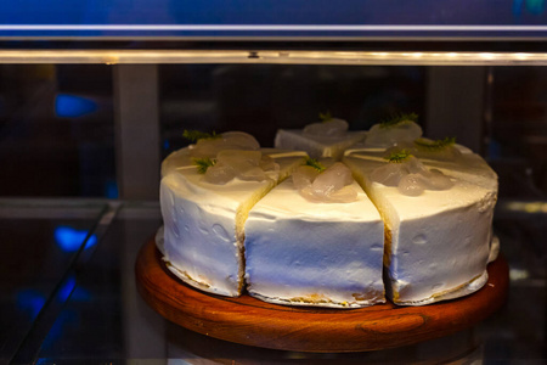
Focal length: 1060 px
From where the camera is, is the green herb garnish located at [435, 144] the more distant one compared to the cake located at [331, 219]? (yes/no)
Yes.
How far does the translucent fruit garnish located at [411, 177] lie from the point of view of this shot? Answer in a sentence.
The estimated depth of the translucent fruit garnish located at [411, 177] from the camera is 73.5 centimeters.
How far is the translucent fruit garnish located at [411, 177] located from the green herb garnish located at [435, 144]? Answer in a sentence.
The real-world distance between the translucent fruit garnish located at [411, 177] and the green herb garnish located at [435, 144] is approximately 9.9 centimeters.
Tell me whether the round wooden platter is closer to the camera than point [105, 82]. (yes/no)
Yes.
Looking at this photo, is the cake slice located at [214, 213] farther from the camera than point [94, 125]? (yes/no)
No.
